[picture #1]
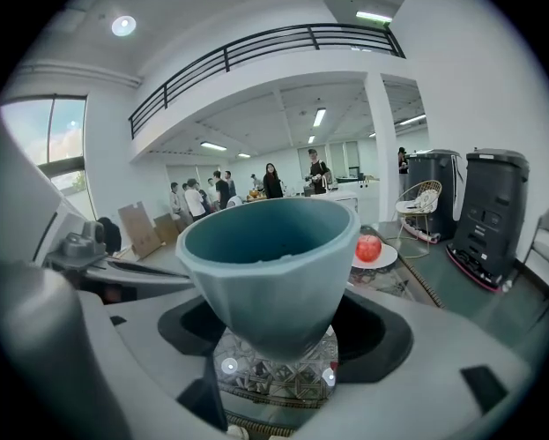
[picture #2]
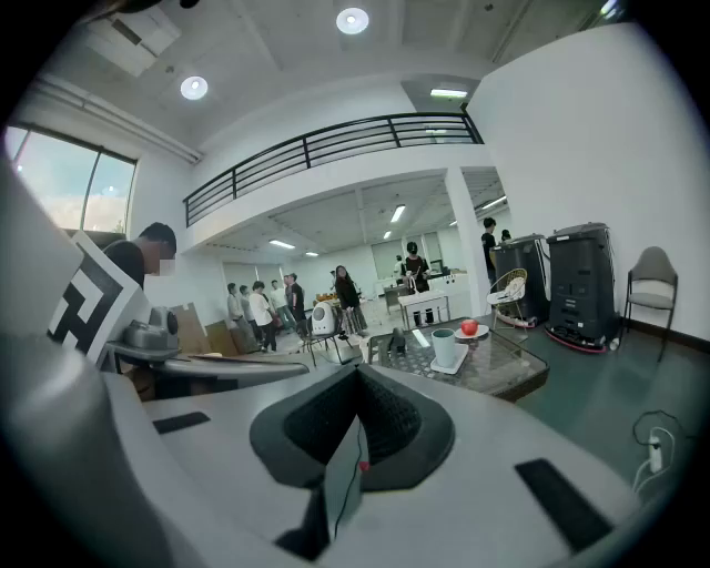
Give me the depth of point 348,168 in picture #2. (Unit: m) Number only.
2.20
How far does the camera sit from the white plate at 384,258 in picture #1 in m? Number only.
0.31
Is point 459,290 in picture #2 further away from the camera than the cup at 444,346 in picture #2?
yes
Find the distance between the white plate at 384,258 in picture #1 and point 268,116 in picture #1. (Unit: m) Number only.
3.80
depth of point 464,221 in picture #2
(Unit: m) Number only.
2.17
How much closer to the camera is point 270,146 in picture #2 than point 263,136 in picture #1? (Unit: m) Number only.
1.79
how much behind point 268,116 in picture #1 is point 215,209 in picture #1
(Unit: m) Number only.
2.04
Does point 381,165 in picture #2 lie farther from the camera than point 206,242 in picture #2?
no
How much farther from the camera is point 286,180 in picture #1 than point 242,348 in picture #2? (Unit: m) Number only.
2.51
